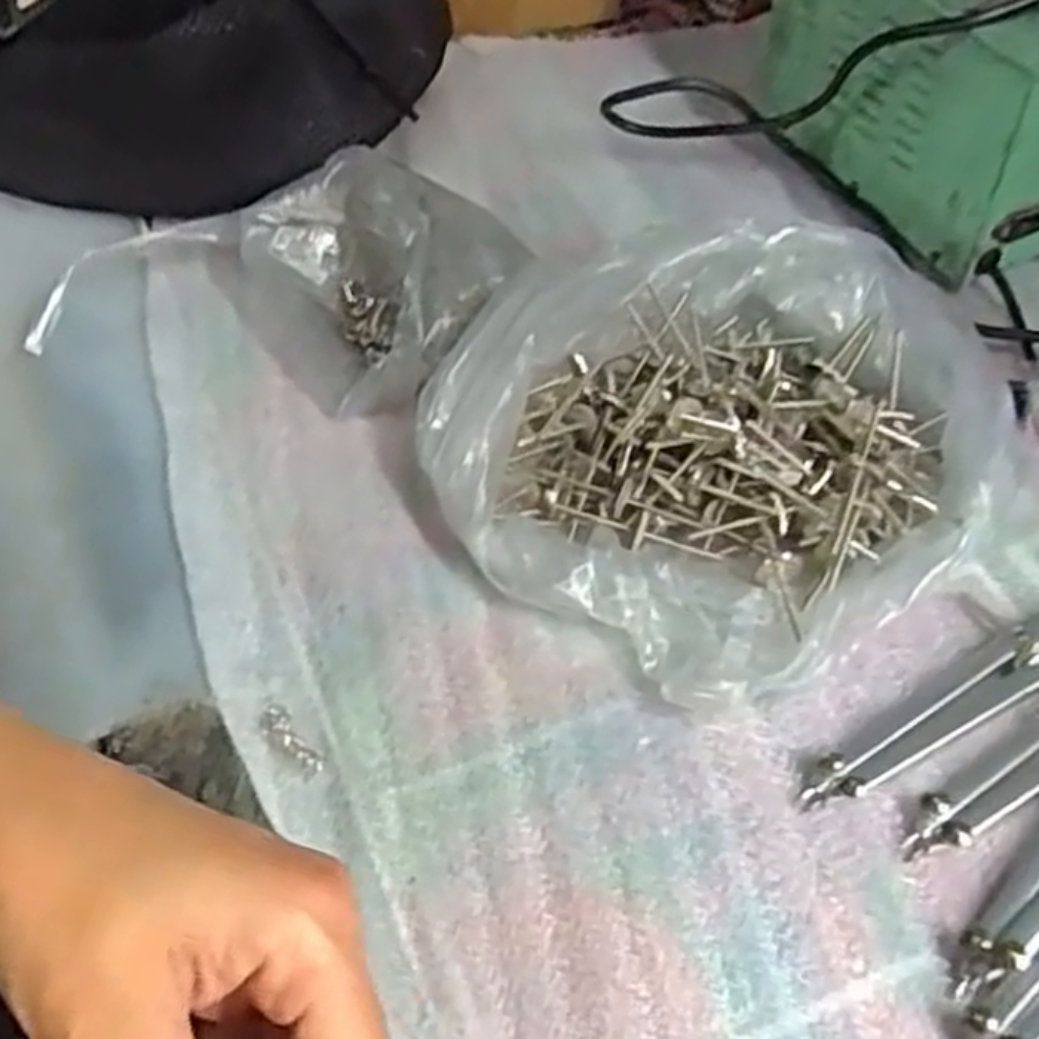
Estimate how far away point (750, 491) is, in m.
0.368
